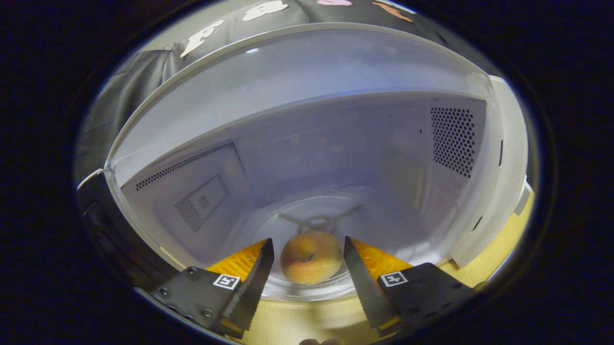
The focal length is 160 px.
Q1. How far away does the point at <262, 248> sit from the point where this was shot? Tell me briefly.
A1. The point at <262, 248> sits about 12.0 cm away.

Q2. Let me know the depth of the point at <332, 212>. Tell me briefly.
A2. Roughly 23.4 cm from the viewpoint.

Q3. Who's closer to the camera, the point at <267, 243> or the point at <341, 206>? Tell me briefly.
A3. I'd say the point at <267, 243>.

Q4. Depth estimate for the point at <253, 253>, please. Tell me briefly.
A4. Roughly 10.9 cm from the viewpoint.

